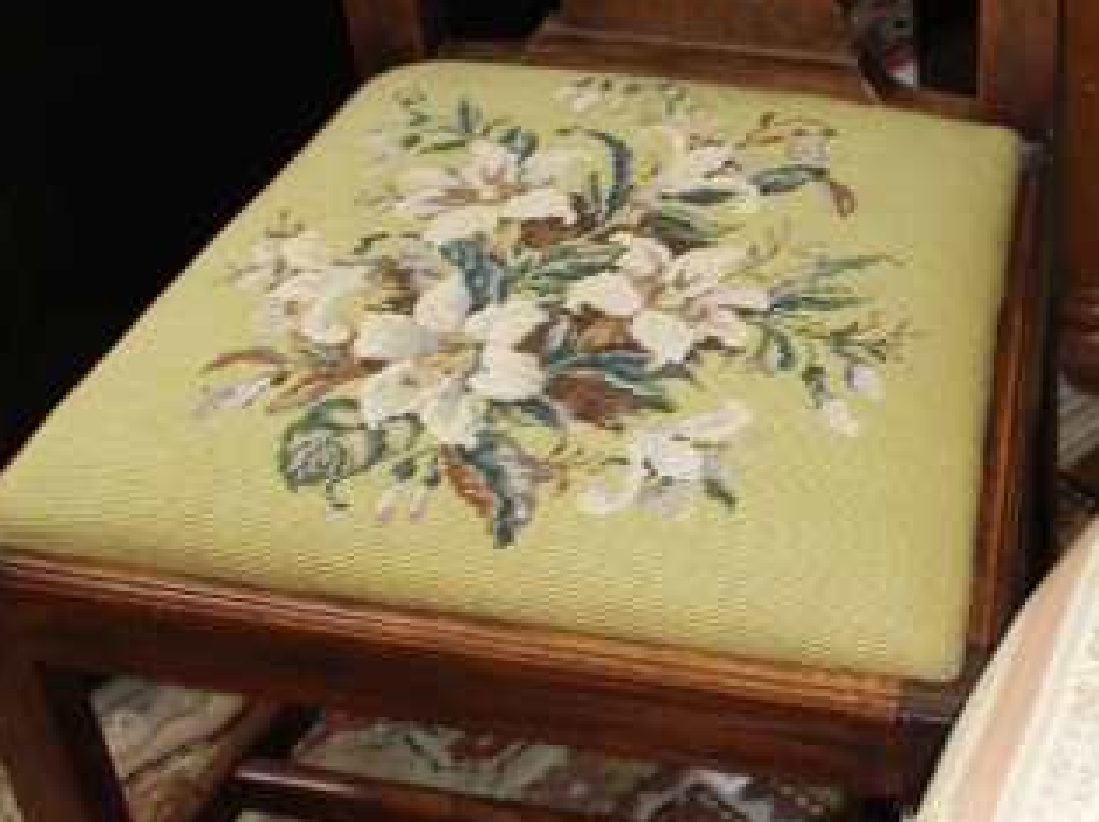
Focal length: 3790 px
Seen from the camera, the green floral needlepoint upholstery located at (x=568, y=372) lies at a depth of 1.8 m.
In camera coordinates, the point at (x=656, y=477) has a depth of 1.7 m.
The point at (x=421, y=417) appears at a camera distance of 1.8 m.
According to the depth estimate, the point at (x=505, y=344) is 1.8 m from the camera.
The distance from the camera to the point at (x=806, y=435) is 1.8 m.
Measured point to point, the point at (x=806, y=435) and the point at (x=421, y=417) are 0.2 m apart.
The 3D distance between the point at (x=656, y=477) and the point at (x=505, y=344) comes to 0.1 m.
